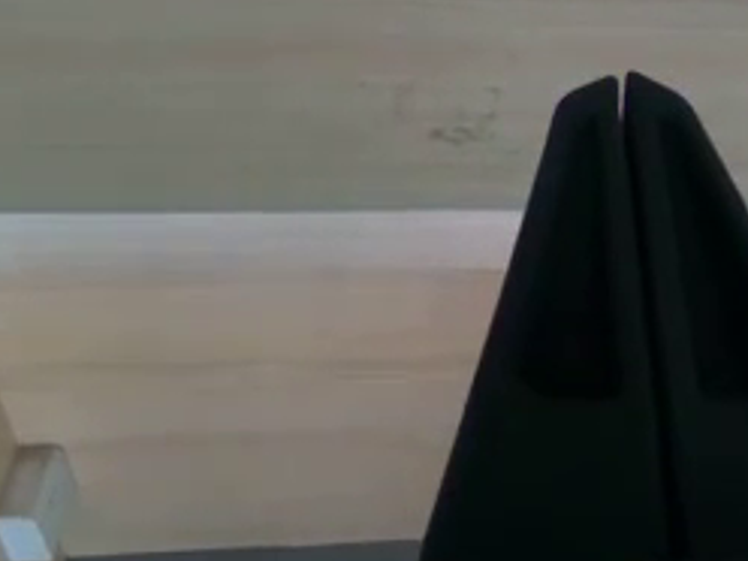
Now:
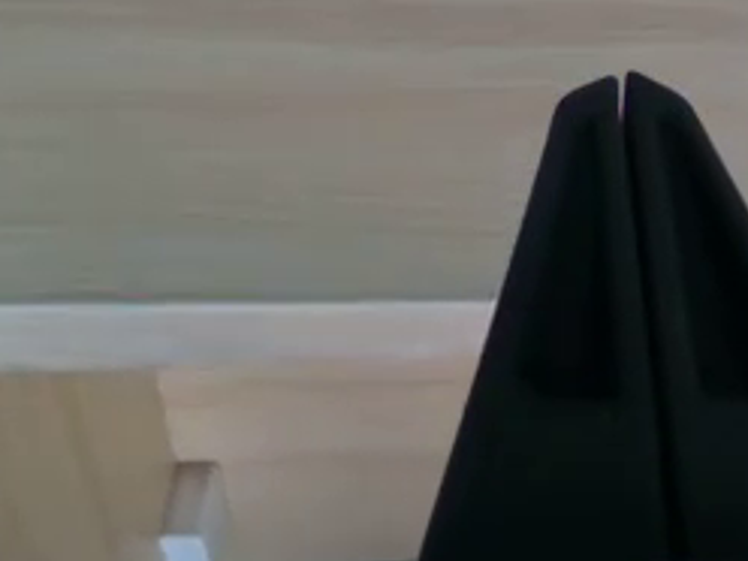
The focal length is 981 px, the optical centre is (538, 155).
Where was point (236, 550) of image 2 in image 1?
[83, 533]
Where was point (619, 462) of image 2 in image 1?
on the gripper
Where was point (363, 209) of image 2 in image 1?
out of view
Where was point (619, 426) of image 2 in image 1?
on the gripper
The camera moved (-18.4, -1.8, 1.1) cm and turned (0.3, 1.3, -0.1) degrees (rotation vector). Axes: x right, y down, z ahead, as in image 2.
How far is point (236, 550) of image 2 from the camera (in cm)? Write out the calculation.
Match in image 1: (83, 533)
Lens distortion: small
Corrected for the turn = (83, 533) rotated by (-0.3, -1.3, 0.1) degrees = (54, 542)
Parallax in x = 54 - 236 = -182 px
Pixels from centre = 54 - 538 = -484 px
Depth = (focal length * move right - pixels from centre * move ahead) / parallax = (981 * (-18.4) - (-484) * 1.1) / (-182) = (-18050.4 - (-532.4)) / (-182) = -17518 / (-182) = 96.3 cm
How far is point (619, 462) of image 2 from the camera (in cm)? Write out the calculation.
Match in image 1: it moves with the camera, so can't triangulate
Depth: about 6.9 cm
